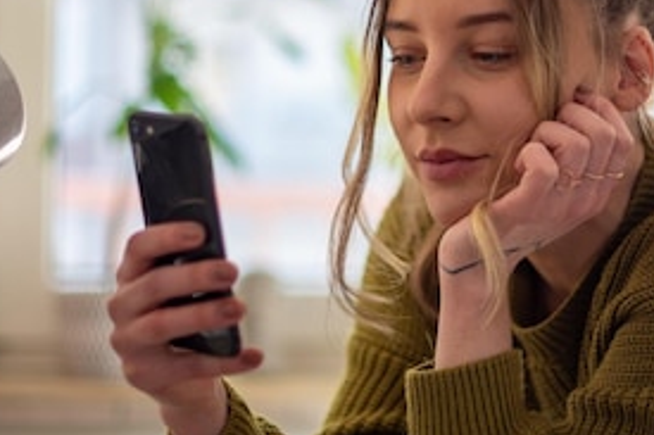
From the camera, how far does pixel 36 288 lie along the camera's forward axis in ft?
8.59

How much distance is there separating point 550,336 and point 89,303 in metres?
1.34

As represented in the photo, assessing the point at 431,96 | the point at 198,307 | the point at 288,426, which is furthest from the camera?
the point at 288,426

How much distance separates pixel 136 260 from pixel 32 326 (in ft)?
5.73

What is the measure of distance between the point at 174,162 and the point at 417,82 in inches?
12.9

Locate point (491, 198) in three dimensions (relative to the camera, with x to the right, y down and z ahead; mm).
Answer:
(110, -13, 1146)

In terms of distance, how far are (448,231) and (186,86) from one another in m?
1.48

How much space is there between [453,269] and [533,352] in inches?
7.1

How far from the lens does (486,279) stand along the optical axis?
109 cm

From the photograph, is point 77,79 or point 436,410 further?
point 77,79

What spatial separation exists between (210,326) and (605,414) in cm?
27

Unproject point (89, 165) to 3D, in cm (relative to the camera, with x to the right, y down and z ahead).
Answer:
(-36, -8, 265)

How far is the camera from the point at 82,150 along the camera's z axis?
104 inches

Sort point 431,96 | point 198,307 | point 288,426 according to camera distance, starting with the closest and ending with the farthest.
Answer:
point 198,307 → point 431,96 → point 288,426

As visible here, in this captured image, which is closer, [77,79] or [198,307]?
[198,307]

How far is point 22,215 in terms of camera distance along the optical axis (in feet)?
8.61

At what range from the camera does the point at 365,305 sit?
132 cm

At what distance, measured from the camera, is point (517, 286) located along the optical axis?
1.31 metres

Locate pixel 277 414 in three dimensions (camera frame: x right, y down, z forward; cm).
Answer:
(-7, 26, 229)

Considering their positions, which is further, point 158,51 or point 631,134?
point 158,51

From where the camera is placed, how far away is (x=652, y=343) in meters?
1.04

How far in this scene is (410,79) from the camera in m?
1.16

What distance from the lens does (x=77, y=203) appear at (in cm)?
265
